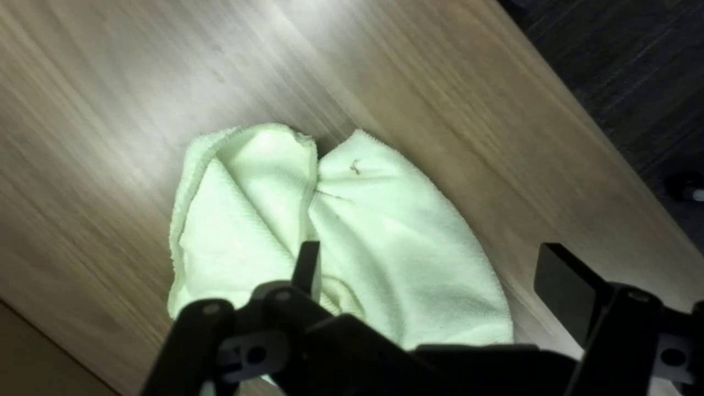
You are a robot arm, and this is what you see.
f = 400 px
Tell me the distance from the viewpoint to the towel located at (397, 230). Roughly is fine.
26 cm
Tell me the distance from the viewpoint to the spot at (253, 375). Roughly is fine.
11 cm
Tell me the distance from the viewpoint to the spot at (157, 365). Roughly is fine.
9 cm
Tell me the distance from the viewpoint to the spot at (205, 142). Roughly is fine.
25 cm
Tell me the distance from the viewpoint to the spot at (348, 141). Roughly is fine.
26 cm
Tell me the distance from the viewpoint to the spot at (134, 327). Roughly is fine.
32 cm
